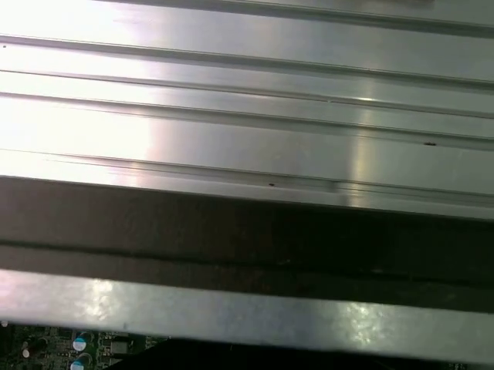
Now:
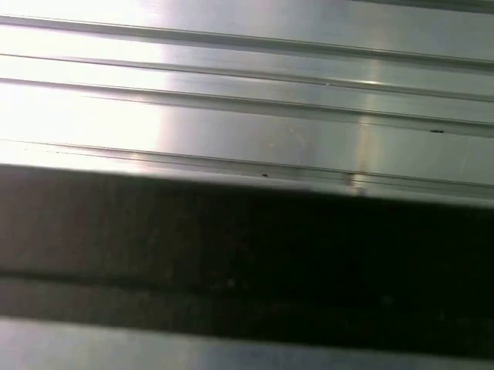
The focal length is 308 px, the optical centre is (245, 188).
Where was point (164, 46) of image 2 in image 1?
[165, 65]
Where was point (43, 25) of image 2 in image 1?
[43, 43]
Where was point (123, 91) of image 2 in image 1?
[124, 108]
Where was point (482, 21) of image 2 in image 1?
[474, 44]
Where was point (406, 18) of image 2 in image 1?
[403, 40]
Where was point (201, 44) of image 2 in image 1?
[203, 62]
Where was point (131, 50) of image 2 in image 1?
[132, 68]
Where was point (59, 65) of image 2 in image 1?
[59, 82]
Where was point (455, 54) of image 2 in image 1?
[451, 74]
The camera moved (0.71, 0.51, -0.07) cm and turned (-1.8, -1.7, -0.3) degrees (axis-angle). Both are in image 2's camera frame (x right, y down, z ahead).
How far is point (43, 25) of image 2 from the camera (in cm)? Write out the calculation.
In image 1: (43, 43)
Lens distortion: small
With the camera's turn undone = (43, 43) rotated by (1.8, 1.7, 0.3) degrees = (54, 33)
Shift in x = 54 − 43 = 11 px
Pixels from centre = 54 − 245 = -191 px
Depth = (focal length × move right − pixels from centre × move ahead) ÷ shift = (308 × 0.71 − (-191) × (-0.07)) ÷ 11 = (218.68 − 13.37) ÷ 11 = 205.31 ÷ 11 = 18.7 cm
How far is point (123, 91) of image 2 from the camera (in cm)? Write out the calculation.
In image 1: (124, 108)
Lens distortion: small
With the camera's turn undone = (124, 108) rotated by (1.8, 1.7, 0.3) degrees = (134, 98)
Shift in x = 134 − 123 = 11 px
Pixels from centre = 134 − 245 = -111 px
Depth = (focal length × move right − pixels from centre × move ahead) ÷ shift = (308 × 0.71 − (-111) × (-0.07)) ÷ 11 = (218.68 − 7.77) ÷ 11 = 210.91 ÷ 11 = 19.2 cm
